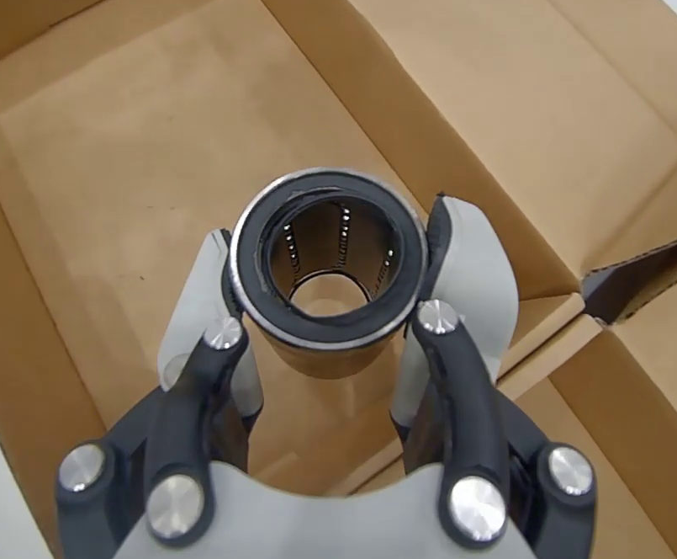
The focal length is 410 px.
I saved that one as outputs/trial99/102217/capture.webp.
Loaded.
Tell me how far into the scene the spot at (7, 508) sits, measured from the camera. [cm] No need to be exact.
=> 14 cm.
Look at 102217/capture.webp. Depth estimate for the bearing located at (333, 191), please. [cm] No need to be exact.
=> About 11 cm.
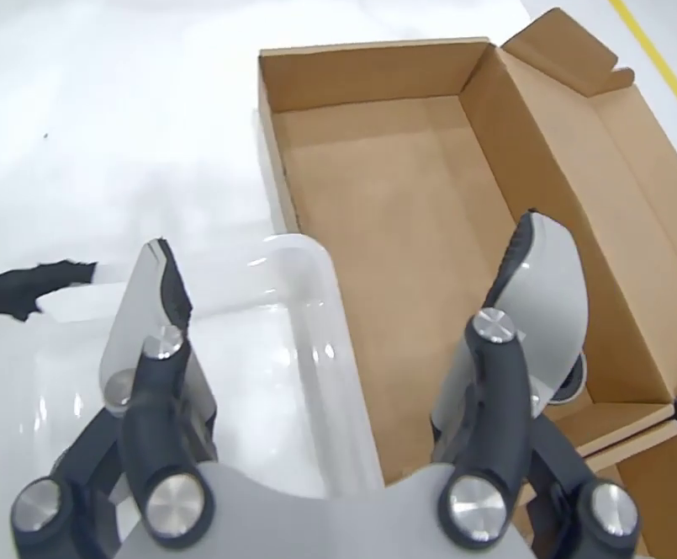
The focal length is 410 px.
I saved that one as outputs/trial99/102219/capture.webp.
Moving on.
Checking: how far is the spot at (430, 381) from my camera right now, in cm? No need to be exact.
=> Around 31 cm.
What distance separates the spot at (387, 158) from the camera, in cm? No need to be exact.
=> Its depth is about 35 cm.
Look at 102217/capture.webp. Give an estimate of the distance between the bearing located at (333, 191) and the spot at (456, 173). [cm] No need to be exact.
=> Close to 9 cm.
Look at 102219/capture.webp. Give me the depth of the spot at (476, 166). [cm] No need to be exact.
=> Maybe 37 cm.
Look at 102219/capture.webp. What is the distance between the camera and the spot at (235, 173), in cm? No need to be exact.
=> Somewhere near 33 cm.
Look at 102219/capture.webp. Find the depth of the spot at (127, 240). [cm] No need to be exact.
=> It's about 30 cm away.
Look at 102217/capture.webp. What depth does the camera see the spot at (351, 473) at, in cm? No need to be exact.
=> Roughly 15 cm from the viewpoint.
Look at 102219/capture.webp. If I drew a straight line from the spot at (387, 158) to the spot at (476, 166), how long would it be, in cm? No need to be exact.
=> 9 cm
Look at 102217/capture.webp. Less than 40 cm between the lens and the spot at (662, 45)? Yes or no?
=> Yes.
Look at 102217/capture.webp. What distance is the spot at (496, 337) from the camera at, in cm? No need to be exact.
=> It's 10 cm away.
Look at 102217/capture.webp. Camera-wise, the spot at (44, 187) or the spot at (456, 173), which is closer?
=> The spot at (456, 173) is the nearer one.
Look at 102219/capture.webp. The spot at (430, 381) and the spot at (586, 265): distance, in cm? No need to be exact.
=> My estimate is 15 cm.
